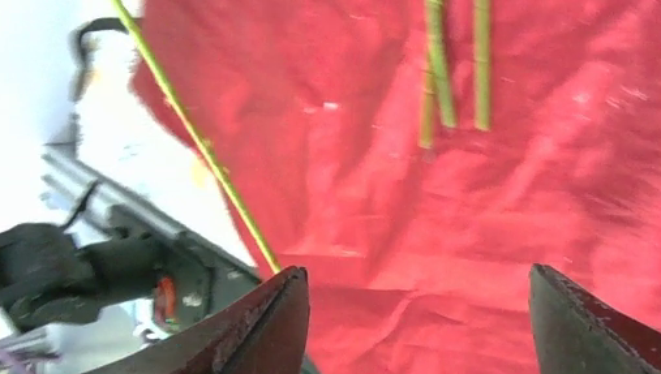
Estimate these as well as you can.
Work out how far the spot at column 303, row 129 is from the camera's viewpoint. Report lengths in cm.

43 cm.

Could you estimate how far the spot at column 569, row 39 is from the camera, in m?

0.28 m.

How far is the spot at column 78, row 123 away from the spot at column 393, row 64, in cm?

51 cm.

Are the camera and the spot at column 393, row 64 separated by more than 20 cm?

Yes.

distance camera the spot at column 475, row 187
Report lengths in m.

0.33 m.

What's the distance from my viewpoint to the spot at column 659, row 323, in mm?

257 mm.

